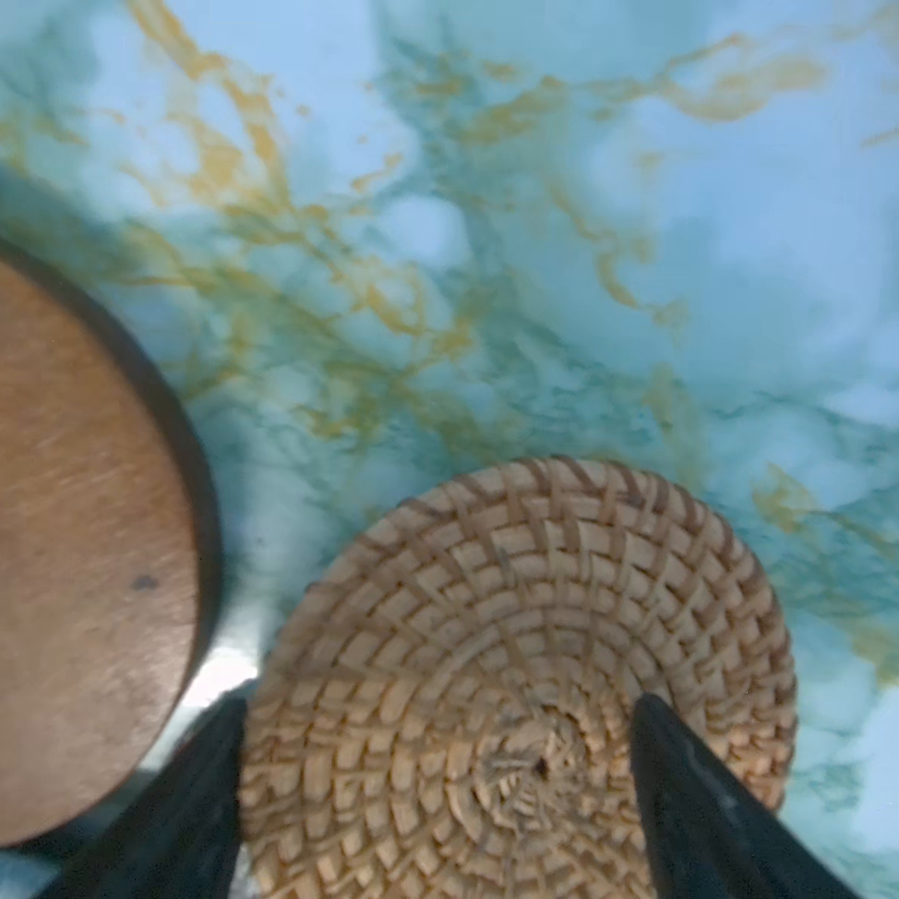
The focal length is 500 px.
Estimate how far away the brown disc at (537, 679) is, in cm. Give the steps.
Physical size ≈ 9.7 cm
Edges: (261, 679), (794, 679)
Apparent size = 794 - 261 = 533 px
Depth = focal length × physical size / apparent size = 500 × 9.7 / 533 = 9.1 cm
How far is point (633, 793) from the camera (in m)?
0.092
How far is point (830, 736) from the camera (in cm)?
10.8
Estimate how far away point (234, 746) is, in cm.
8.7
